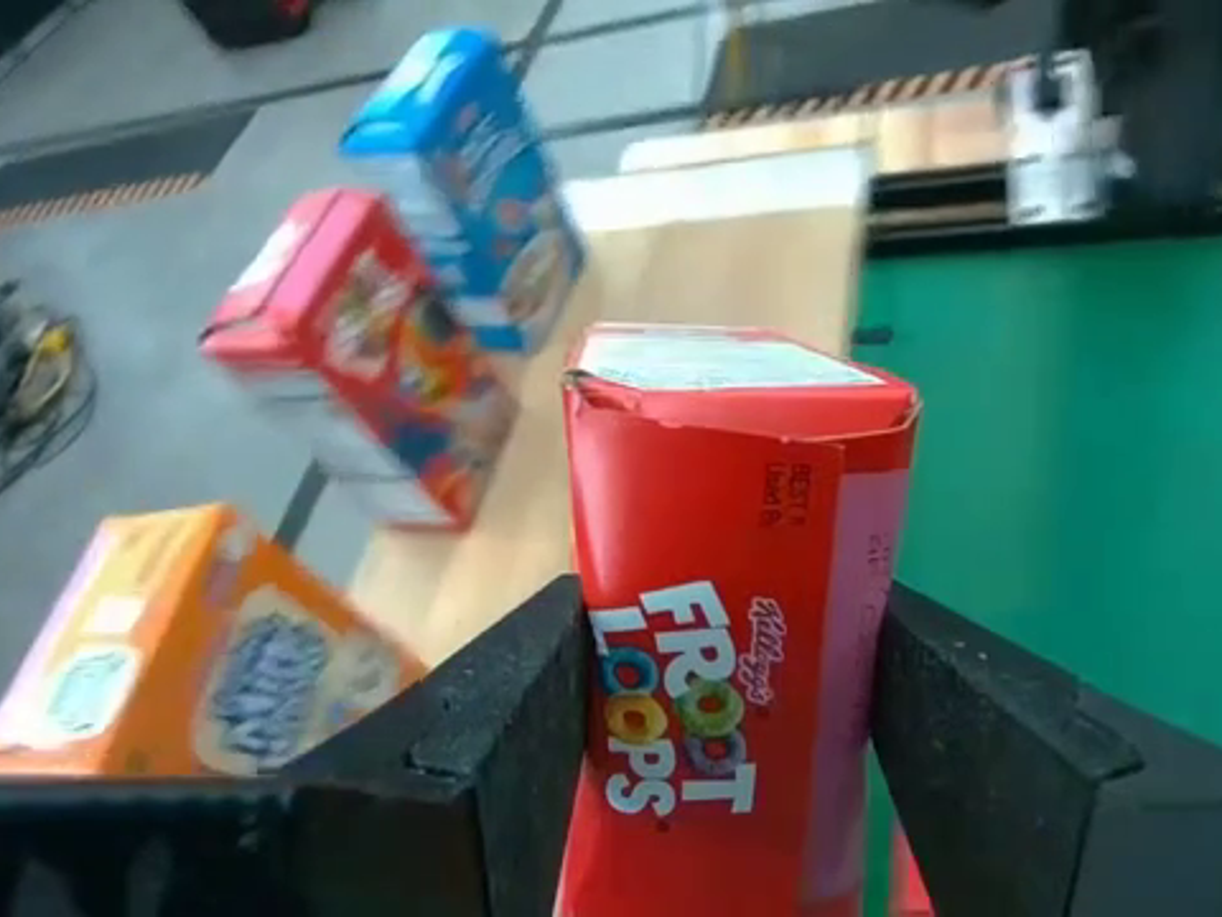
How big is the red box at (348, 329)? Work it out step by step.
Real span ~ 12.3 cm
Endpoints: (265, 248), (489, 467)
Span in pixels = sqrt((489 - 265)**2 + (467 - 248)**2) = 313 px
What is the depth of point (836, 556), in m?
0.089
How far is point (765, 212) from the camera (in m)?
0.411
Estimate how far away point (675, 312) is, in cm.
39.0
